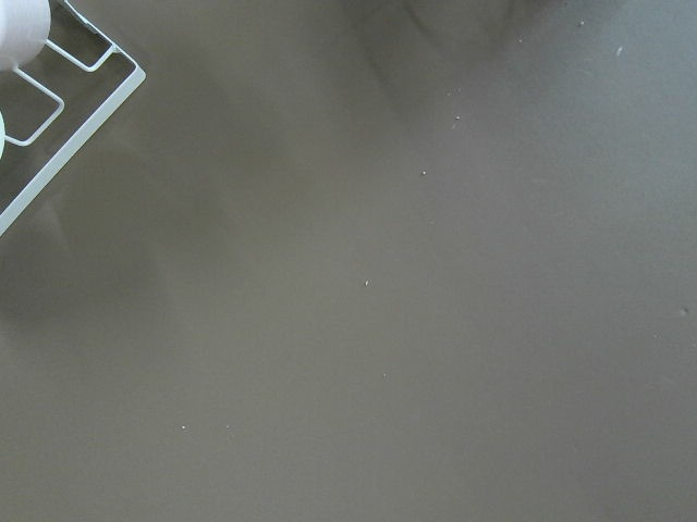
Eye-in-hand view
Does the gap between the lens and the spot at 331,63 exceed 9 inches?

yes

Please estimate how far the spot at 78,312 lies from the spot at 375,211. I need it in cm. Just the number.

22.3

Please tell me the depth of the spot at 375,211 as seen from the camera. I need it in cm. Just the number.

36.6

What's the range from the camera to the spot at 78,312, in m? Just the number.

0.360

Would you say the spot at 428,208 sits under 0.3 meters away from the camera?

no

